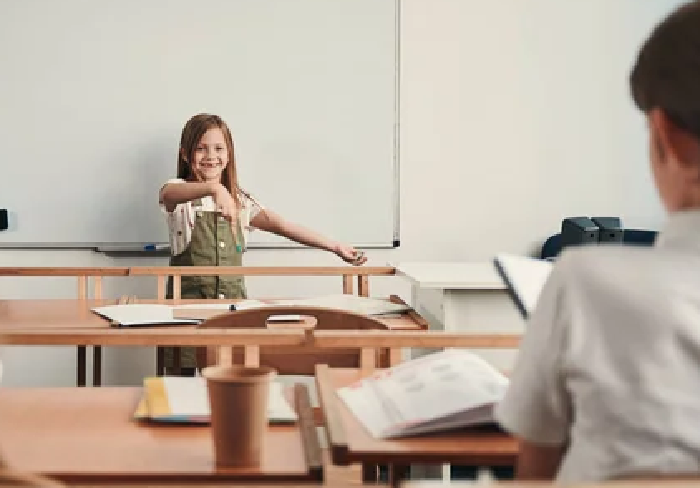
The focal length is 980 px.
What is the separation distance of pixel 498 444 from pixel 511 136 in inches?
112

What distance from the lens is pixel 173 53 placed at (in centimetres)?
384

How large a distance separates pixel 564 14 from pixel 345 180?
42.9 inches

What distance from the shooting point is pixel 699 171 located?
3.07ft

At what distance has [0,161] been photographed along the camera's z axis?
3.81 metres

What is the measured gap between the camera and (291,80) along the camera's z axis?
12.8 ft

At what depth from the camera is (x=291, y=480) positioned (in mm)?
1113

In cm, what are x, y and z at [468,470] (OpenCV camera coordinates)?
(44, 84, 367)

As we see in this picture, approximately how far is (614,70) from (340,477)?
219 centimetres

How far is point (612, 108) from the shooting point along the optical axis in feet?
13.1

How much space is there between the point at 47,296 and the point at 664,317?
11.1ft

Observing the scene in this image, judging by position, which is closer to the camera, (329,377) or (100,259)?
(329,377)

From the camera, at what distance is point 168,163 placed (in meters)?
3.86

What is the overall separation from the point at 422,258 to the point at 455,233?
167mm

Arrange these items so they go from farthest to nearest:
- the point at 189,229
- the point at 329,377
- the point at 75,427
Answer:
the point at 189,229
the point at 329,377
the point at 75,427

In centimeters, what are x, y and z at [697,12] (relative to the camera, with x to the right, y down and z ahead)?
(31, -21, 90)

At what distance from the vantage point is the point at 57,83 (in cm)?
381

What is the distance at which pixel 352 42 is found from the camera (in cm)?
389

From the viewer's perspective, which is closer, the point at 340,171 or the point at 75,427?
the point at 75,427

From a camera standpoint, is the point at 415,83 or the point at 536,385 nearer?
the point at 536,385

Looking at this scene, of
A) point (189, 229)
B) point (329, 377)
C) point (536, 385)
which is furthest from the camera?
point (189, 229)

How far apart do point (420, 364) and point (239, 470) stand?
1.47 ft

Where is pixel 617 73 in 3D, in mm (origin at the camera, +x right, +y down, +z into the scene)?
(1070, -681, 3991)
